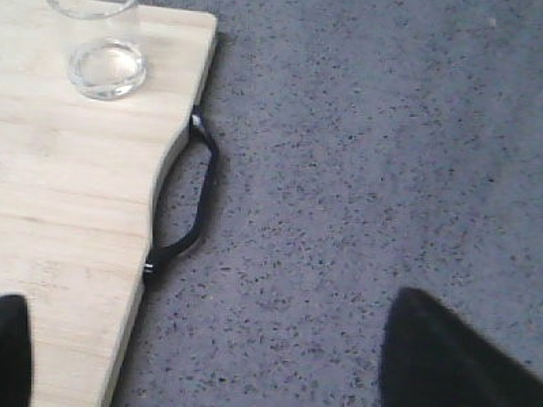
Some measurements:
point 151,14 camera distance (centimeters) = 41
viewer distance to point 513,278 (centimeters) = 33
viewer distance to point 426,109 (centimeters) = 40
measured depth of point 406,97 (centimeters) = 41
depth at point 436,158 (centimeters) = 38
